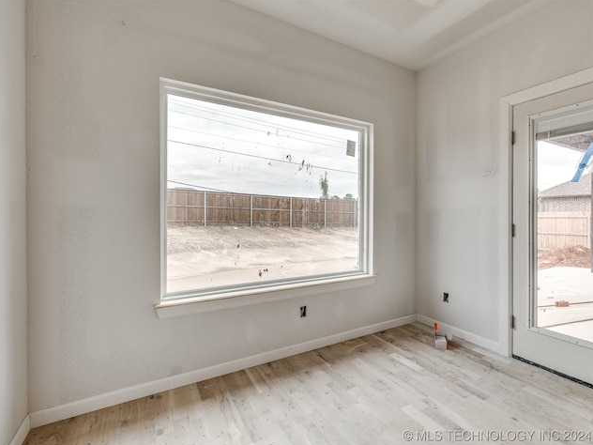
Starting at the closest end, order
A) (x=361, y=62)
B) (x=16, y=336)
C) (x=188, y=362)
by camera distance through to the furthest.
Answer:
1. (x=16, y=336)
2. (x=188, y=362)
3. (x=361, y=62)

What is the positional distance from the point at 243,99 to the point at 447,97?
2.07 m

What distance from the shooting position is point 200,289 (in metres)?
2.11

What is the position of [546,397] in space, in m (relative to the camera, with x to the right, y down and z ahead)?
(1.65, 1.16, 1.86)

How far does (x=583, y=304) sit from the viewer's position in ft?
6.73

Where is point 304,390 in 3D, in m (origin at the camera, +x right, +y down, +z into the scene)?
(0.06, 1.17, 1.94)

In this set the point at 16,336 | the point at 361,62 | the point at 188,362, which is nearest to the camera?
the point at 16,336

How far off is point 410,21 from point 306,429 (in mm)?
3066

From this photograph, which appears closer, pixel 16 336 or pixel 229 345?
pixel 16 336

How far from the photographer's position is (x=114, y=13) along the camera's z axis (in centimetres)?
175

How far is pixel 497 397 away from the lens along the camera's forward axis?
1858 millimetres

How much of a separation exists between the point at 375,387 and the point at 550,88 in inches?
101

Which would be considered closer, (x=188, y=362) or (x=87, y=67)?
(x=87, y=67)

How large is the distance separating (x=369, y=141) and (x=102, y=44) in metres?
2.30

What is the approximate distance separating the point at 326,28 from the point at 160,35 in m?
1.35

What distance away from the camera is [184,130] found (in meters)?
2.08

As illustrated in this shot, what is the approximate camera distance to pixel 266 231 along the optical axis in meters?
2.43

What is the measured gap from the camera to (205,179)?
2.16 meters

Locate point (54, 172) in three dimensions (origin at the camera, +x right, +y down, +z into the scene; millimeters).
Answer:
(-1408, -292, 1624)

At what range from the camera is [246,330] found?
222cm

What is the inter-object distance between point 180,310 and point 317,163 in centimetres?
172

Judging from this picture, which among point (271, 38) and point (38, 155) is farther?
point (271, 38)

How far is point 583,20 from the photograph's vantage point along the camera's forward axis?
198cm
